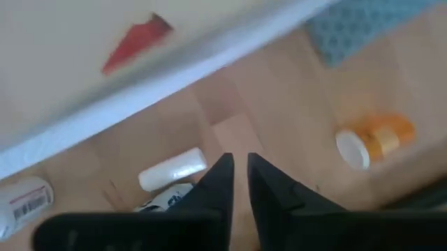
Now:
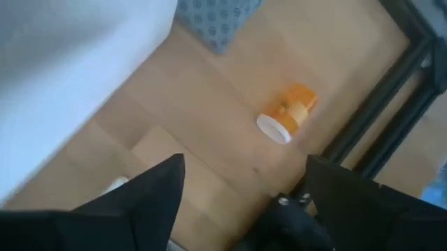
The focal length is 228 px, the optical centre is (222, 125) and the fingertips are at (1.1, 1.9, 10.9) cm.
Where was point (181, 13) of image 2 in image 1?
[311, 17]
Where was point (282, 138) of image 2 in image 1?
[360, 162]
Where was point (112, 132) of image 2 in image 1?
[202, 105]
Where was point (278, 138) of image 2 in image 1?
[354, 161]
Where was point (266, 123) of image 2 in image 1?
[348, 142]
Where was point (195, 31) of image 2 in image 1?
[316, 38]
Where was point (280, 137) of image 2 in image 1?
[357, 160]
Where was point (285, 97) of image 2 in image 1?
[372, 125]
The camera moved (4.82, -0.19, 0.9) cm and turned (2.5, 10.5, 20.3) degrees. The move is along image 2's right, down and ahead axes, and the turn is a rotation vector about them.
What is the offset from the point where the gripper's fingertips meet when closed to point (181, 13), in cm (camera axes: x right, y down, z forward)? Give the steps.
Match in image 1: (311, 17)
Lens distortion: small
With the camera's turn undone = (311, 17) rotated by (-2.5, -10.5, -20.3) degrees = (227, 17)
Parallax in x = 227 - 181 = 46 px
Pixels from centre = 227 - 222 = 5 px
Depth = (focal length × move right - pixels from centre × move ahead) / parallax = (228 × 4.82 - 5 × 0.9) / 46 = (1098.96 - 4.5) / 46 = 1094.46 / 46 = 23.8 cm
Right of the camera = (x - centre x) × depth / focal length = (181 - 222) × 23.8 / 228 = -4.3 cm
Down from the camera = (y - centre y) × depth / focal length = (13 - 125) × 23.8 / 228 = -11.7 cm
From the fingertips = (right, down, depth) - fingertips = (-4.3, -11.7, 23.8) - (1.1, 1.9, 10.9) = (-5.4, -13.6, 12.9) cm
If I closed now, would that point be between the fingertips? no
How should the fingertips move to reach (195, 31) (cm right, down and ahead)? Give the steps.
Match in image 1: (316, 38)
Lens distortion: small
With the camera's turn undone = (316, 38) rotated by (-2.5, -10.5, -20.3) degrees = (238, 34)
Parallax in x = 238 - 195 = 43 px
Pixels from centre = 238 - 222 = 16 px
Depth = (focal length × move right - pixels from centre × move ahead) / parallax = (228 × 4.82 - 16 × 0.9) / 43 = (1098.96 - 14.4) / 43 = 1084.56 / 43 = 25.2 cm
Right of the camera = (x - centre x) × depth / focal length = (195 - 222) × 25.2 / 228 = -3.0 cm
Down from the camera = (y - centre y) × depth / focal length = (31 - 125) × 25.2 / 228 = -10.4 cm
From the fingertips = (right, down, depth) - fingertips = (-3.0, -10.4, 25.2) - (1.1, 1.9, 10.9) = (-4.1, -12.3, 14.3) cm
If I closed now, would that point be between the fingertips? no
